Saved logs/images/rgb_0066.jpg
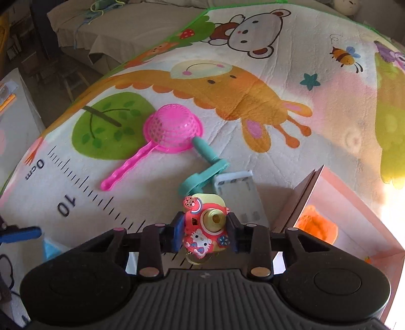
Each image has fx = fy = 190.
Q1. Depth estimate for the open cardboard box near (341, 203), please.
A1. 17.7 centimetres

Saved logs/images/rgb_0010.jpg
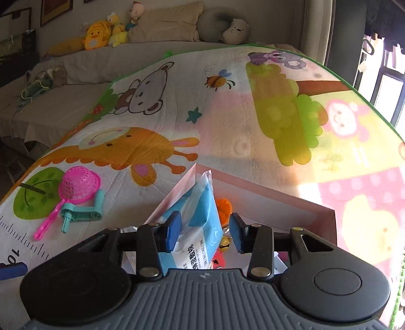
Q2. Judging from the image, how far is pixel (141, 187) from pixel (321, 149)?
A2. 33.2 centimetres

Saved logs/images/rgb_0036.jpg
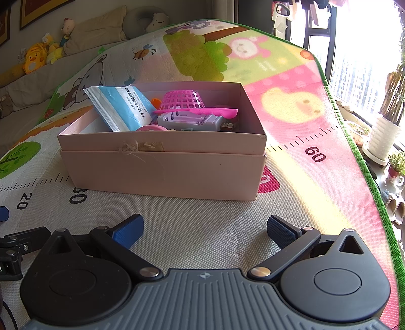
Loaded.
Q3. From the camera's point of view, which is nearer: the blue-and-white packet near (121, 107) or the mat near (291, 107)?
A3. the blue-and-white packet

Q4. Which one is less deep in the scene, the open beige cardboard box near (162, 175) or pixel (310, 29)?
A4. the open beige cardboard box near (162, 175)

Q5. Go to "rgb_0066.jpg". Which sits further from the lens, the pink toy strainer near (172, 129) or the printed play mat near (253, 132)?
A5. the printed play mat

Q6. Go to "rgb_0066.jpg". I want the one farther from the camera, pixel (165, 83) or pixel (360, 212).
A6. pixel (165, 83)

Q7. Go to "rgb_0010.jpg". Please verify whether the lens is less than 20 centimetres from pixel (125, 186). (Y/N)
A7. N

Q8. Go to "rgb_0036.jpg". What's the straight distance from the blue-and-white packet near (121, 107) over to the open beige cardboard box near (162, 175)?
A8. 10.9 centimetres

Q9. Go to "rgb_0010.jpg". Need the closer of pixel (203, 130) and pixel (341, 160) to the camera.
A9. pixel (341, 160)

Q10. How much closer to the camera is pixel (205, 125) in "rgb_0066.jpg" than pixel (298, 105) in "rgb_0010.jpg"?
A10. 7.0 centimetres

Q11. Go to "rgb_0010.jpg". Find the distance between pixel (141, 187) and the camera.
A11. 29.6 centimetres

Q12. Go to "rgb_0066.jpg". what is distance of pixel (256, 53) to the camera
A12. 41.8 centimetres

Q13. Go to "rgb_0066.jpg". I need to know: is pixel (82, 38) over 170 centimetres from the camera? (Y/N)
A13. N

